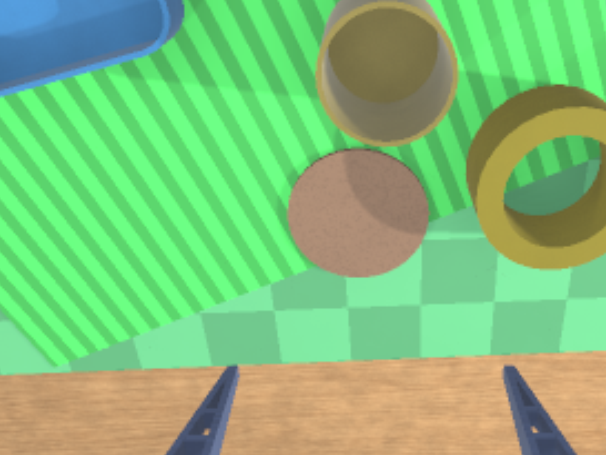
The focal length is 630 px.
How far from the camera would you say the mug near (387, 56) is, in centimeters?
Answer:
39.5cm
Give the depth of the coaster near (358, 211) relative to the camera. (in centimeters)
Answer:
44.5cm
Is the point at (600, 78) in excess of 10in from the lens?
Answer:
yep
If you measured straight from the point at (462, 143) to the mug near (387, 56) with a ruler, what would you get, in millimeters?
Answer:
77mm
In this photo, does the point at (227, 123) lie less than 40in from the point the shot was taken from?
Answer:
yep
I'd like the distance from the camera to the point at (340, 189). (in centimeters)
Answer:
43.8cm
